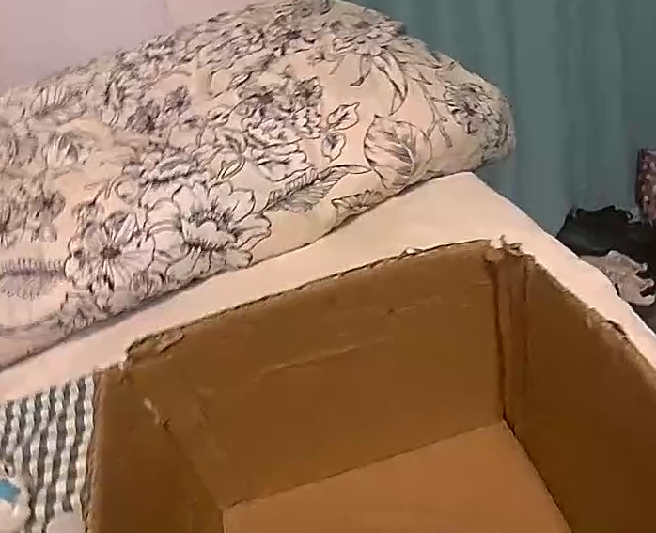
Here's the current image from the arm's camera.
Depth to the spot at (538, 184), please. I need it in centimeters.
161.3 cm
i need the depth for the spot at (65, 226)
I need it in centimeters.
61.1 cm
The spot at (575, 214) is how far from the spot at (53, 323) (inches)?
61.2 in
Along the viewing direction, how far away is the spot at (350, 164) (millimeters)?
686 mm
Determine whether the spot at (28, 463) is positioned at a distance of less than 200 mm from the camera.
no
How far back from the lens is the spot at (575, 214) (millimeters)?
1699 mm
